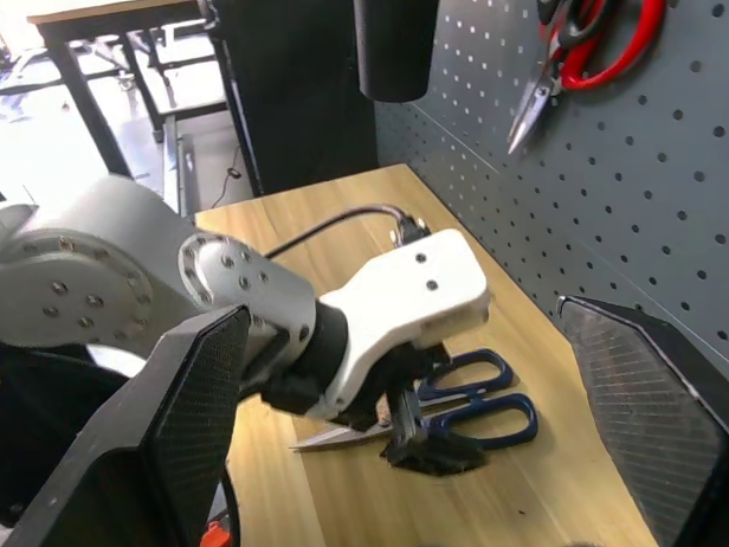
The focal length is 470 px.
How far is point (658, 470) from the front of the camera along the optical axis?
0.072 metres

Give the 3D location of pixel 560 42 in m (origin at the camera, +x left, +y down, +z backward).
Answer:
(-0.123, -0.145, -0.293)

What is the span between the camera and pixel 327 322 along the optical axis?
0.742ft

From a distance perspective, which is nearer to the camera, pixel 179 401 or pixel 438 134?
pixel 179 401

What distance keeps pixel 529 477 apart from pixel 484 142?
0.297m

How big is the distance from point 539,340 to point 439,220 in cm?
15.4

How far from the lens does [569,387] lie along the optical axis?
331mm

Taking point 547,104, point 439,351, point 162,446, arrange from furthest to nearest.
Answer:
point 547,104
point 439,351
point 162,446

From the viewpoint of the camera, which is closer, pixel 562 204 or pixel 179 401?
pixel 179 401

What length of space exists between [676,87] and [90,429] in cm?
29.1

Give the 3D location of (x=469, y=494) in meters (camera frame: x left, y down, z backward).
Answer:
(-0.066, 0.138, -0.291)

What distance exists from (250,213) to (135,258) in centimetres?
42.2

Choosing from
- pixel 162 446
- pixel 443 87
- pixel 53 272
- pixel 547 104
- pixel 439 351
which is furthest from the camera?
pixel 443 87

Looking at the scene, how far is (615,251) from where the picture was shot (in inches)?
12.91

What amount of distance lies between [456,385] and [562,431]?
80mm

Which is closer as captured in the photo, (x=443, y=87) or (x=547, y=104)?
(x=547, y=104)

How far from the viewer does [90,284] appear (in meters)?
0.170

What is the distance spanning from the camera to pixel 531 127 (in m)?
0.357

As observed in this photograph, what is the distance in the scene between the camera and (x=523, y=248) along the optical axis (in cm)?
44.1

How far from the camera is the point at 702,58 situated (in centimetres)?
22.5

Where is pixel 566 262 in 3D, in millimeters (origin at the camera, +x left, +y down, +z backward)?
(-165, -9, -383)

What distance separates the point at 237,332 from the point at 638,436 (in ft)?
0.254

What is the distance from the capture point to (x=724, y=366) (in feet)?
0.900
